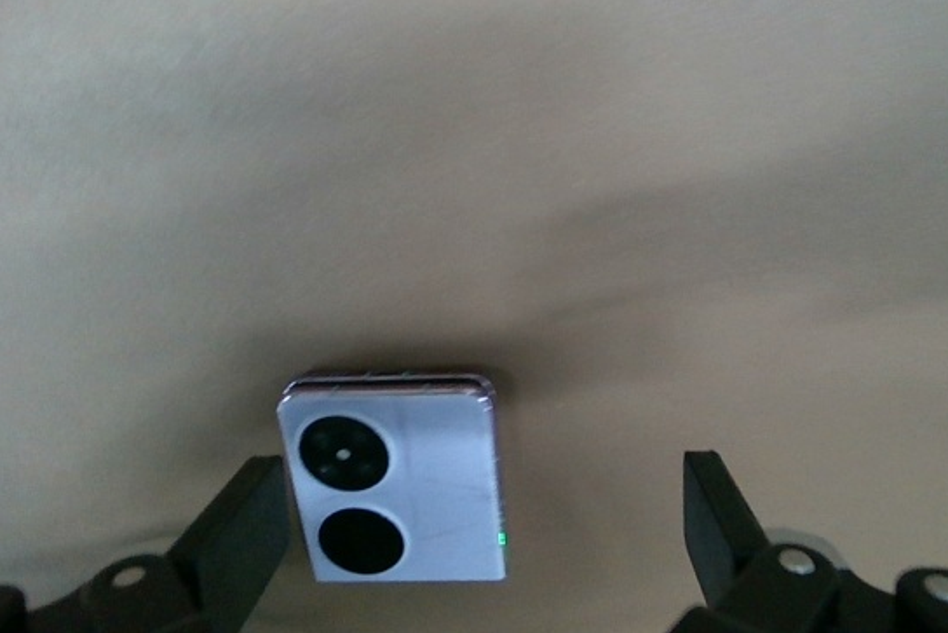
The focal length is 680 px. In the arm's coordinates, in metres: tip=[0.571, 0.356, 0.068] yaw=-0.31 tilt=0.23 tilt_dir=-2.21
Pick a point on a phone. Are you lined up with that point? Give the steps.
Phone: at (392, 461)
Where the gripper would land: (510, 333)
Offset right in the image ≈ -0.038 m
Offset up in the image ≈ -0.041 m
Image right, in the arm's axes = (cos(yaw), sin(yaw)) = (cos(-0.31), sin(-0.31)) = (0.952, -0.305)
Image up, in the arm's axes = (-sin(yaw), cos(yaw)) = (0.305, 0.952)
Move = offset right * image right + offset up * image up = -0.038 * (0.952, -0.305) + (-0.041) * (0.305, 0.952) = (-0.049, -0.027) m
Target = tip + move = (0.571, 0.356) + (-0.049, -0.027) = (0.522, 0.329) m
Distance to move = sqrt((-0.049)^2 + (-0.027)^2) = 0.056 m
Lined up (within 0.02 m)? 0.056 >= 0.02, so no
